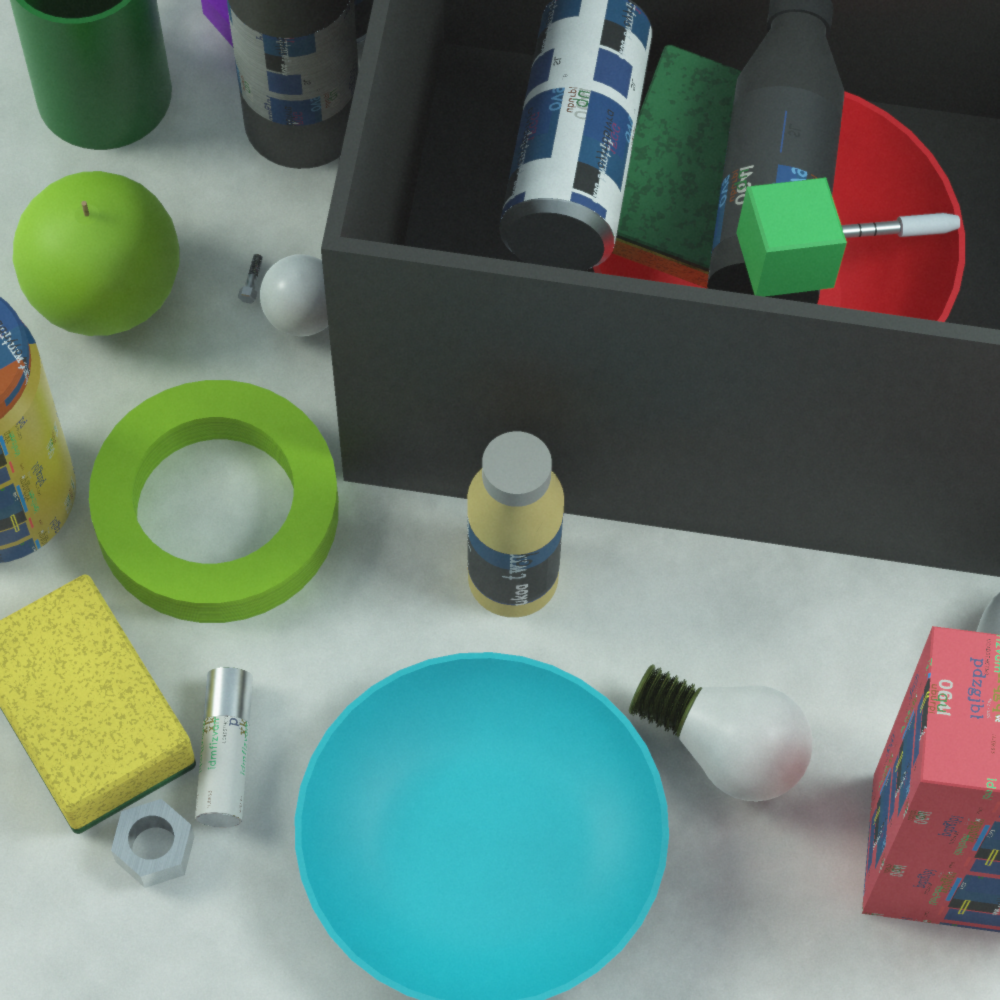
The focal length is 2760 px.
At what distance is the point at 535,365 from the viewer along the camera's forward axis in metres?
1.185

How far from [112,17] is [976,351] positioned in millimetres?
453

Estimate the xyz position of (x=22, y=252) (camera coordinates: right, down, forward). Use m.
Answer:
(-0.226, -0.117, 1.309)

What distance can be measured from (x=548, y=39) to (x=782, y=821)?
378mm

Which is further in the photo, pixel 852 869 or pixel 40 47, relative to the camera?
pixel 40 47

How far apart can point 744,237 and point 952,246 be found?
156mm

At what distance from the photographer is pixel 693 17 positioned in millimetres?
1371

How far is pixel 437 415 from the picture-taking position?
4.080ft

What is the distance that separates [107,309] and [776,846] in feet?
1.315

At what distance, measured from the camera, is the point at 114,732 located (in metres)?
1.232

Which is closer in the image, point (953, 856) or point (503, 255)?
point (953, 856)

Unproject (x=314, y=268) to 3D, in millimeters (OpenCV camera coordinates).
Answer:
(-89, -111, 1328)

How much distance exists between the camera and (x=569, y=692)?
4.100ft

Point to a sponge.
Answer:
(677,166)

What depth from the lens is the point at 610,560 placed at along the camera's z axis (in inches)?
51.43

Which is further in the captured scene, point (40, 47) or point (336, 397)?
point (40, 47)

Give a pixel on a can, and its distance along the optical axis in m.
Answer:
(576, 133), 1.251 m

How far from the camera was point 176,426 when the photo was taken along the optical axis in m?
1.308

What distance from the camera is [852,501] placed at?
4.121 ft
